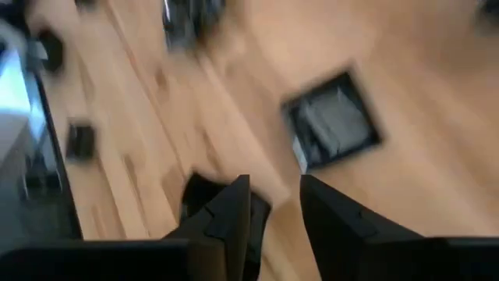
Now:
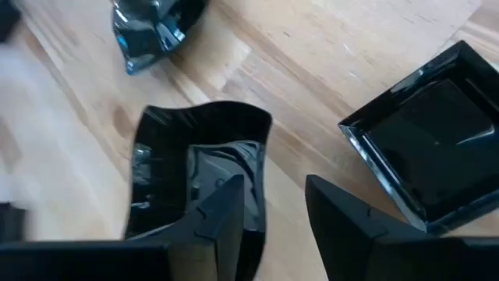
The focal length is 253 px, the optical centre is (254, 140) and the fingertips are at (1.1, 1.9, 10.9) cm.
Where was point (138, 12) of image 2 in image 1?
[179, 15]
